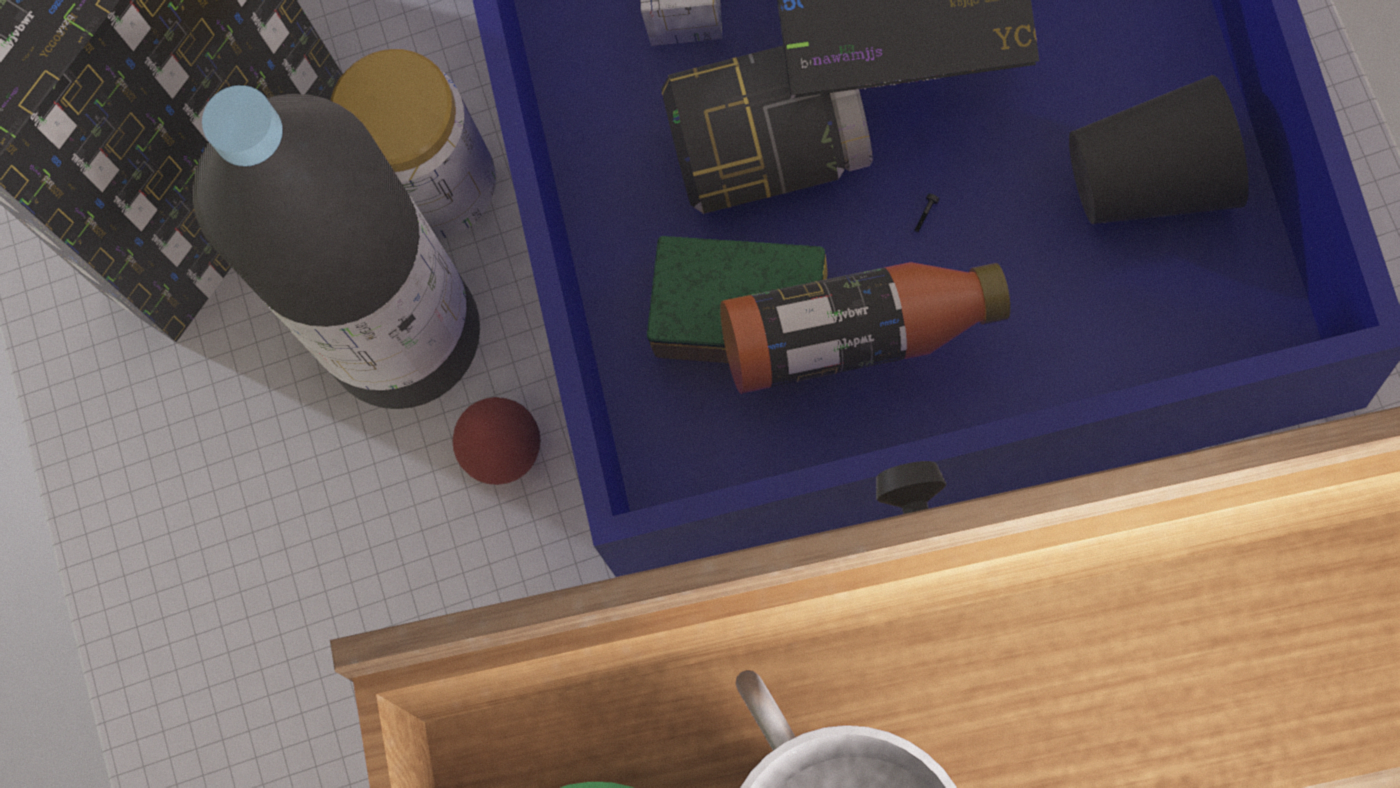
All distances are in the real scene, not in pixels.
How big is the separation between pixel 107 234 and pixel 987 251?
461mm

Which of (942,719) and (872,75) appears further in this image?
(872,75)

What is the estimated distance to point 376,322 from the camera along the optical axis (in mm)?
1110

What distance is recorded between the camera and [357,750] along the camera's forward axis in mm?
1200

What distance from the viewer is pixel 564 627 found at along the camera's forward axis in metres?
0.852

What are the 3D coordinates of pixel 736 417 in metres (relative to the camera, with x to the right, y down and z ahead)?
(0.020, 0.013, 1.225)

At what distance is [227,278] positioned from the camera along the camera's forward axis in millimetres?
1278

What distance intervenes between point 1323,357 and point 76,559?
26.10 inches

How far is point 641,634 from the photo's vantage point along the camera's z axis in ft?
2.807

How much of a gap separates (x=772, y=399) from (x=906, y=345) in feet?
0.321

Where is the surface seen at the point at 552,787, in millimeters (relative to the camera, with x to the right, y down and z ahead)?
(-60, 160, 929)

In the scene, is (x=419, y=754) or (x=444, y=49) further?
(x=444, y=49)

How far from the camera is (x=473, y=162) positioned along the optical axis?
121.6cm

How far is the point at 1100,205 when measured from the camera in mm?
1185

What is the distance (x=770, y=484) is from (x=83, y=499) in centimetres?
40.4

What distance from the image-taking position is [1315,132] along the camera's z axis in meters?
1.113

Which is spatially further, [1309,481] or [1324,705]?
[1324,705]
